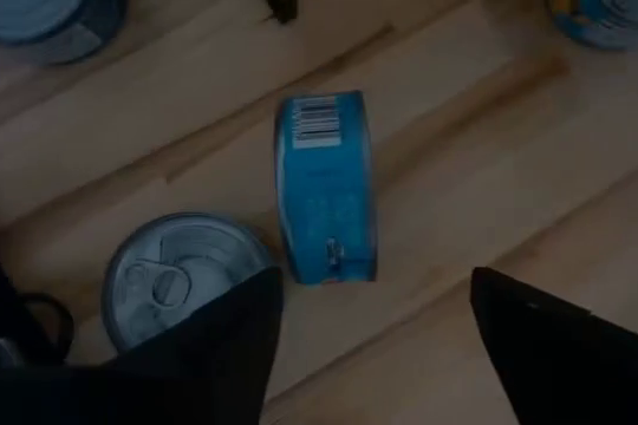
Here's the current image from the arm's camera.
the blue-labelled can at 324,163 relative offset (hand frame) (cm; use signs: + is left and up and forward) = (1.7, 3.0, 2.3)
